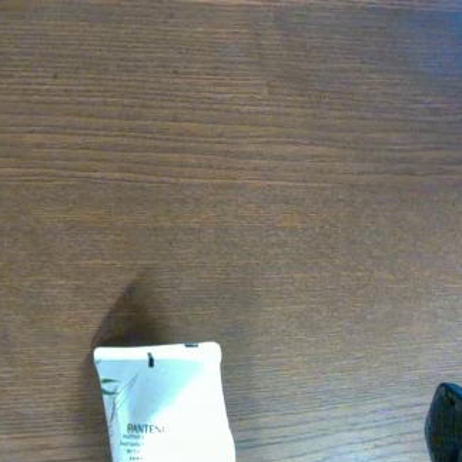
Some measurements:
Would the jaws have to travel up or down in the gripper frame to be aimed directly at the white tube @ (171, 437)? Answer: down
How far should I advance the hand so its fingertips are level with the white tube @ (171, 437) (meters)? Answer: 0.097 meters
